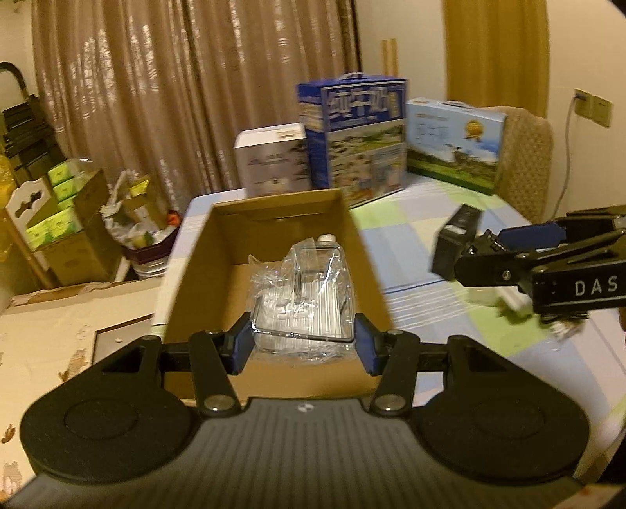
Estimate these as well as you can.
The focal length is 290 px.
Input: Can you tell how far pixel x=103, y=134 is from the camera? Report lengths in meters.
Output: Approx. 1.307 metres
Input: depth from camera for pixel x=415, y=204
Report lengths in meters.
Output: Approx. 0.641 metres
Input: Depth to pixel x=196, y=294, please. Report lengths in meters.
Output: Approx. 0.343 metres
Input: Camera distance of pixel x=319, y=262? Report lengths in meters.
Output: Approx. 0.172 metres
